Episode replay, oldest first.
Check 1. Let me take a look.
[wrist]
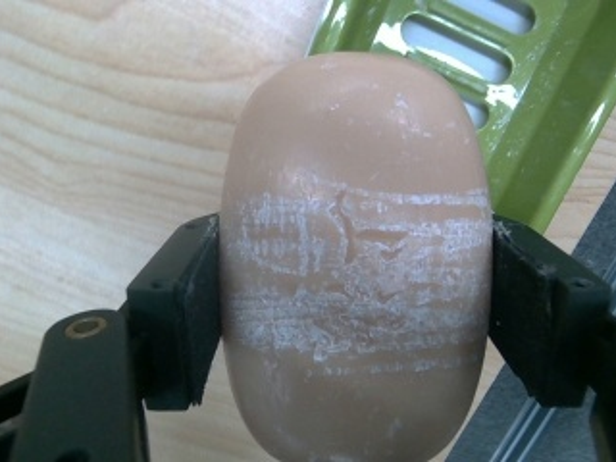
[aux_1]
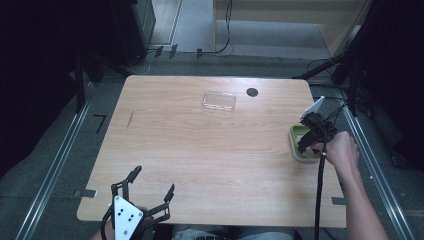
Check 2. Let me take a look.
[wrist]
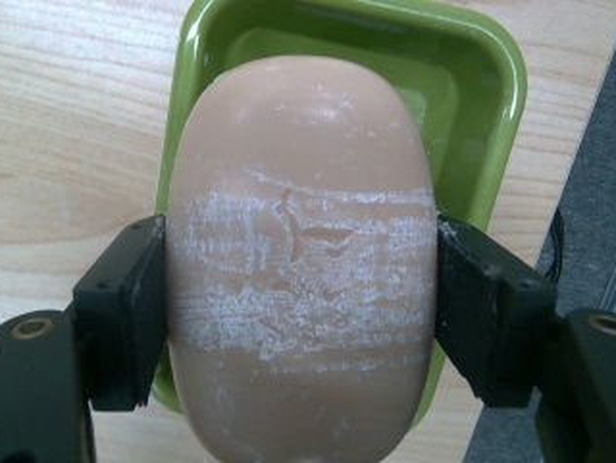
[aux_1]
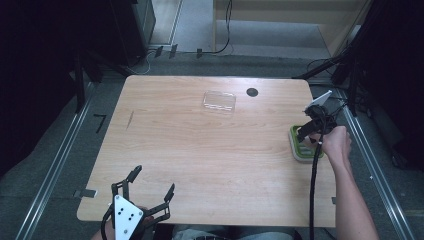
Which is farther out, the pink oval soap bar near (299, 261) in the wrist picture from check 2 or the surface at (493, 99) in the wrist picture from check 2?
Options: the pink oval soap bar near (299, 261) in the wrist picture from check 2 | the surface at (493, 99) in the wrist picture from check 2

the surface at (493, 99) in the wrist picture from check 2

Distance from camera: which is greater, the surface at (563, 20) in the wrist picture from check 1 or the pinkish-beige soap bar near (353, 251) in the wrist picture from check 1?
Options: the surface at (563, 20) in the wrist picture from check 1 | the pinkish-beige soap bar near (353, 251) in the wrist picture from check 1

the surface at (563, 20) in the wrist picture from check 1

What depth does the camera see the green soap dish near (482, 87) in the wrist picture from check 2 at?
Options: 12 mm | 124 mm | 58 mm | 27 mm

124 mm

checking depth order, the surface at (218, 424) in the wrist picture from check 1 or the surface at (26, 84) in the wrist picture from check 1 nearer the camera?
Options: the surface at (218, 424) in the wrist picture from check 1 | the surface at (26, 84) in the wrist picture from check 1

the surface at (26, 84) in the wrist picture from check 1

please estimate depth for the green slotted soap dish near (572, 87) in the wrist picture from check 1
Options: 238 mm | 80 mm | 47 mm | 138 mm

138 mm

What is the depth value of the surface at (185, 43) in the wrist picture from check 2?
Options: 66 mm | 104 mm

104 mm

